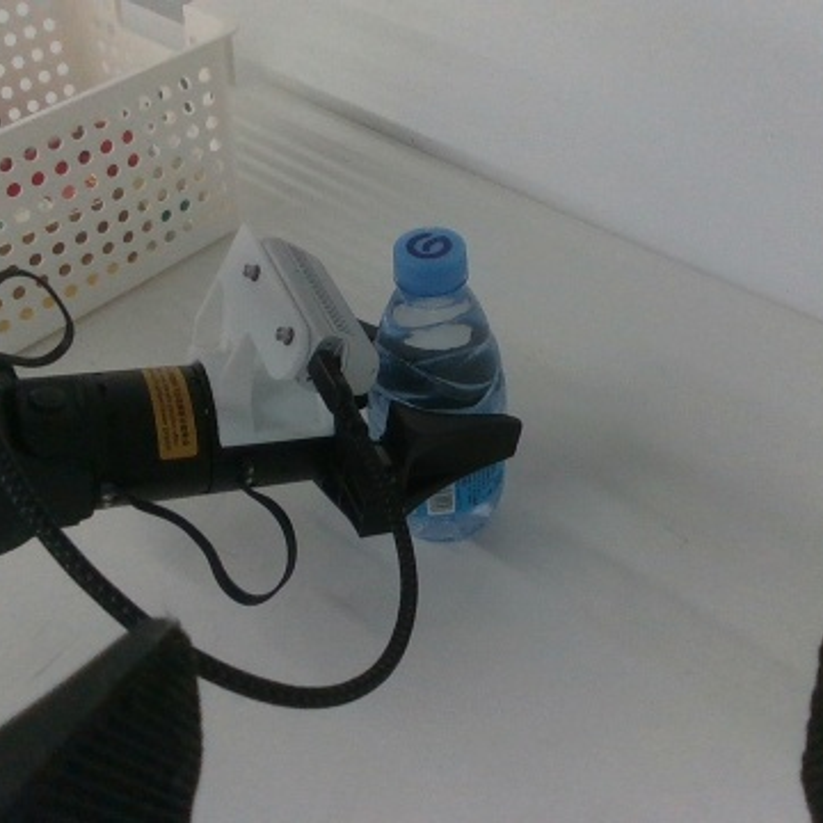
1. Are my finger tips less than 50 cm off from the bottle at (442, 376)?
Yep.
